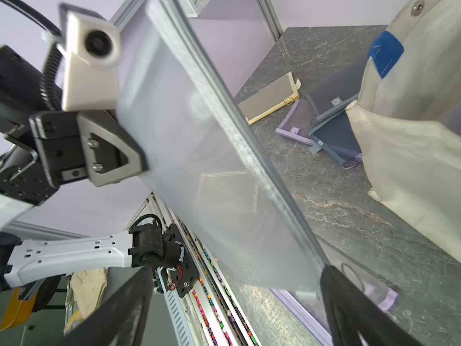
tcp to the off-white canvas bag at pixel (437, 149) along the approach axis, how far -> Around 10 centimetres
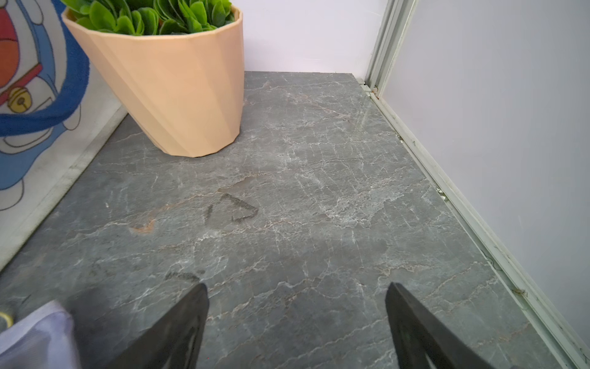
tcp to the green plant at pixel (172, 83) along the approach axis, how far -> Around 12 centimetres
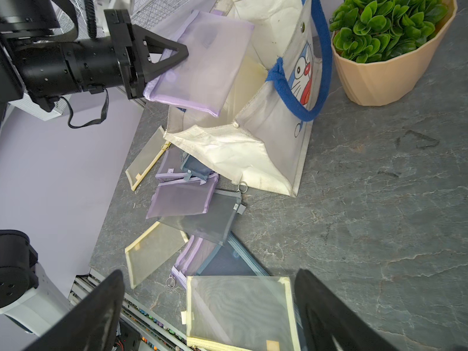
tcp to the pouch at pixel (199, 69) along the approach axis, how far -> Around 23 centimetres
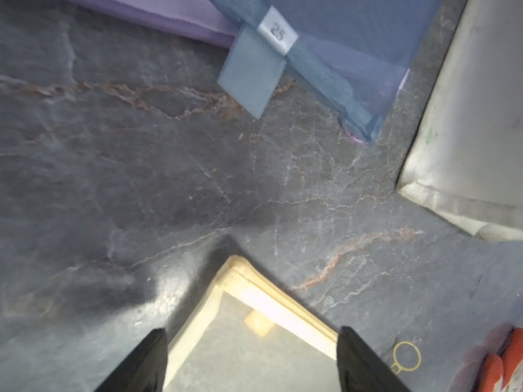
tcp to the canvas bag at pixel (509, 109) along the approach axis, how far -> Around 8 centimetres
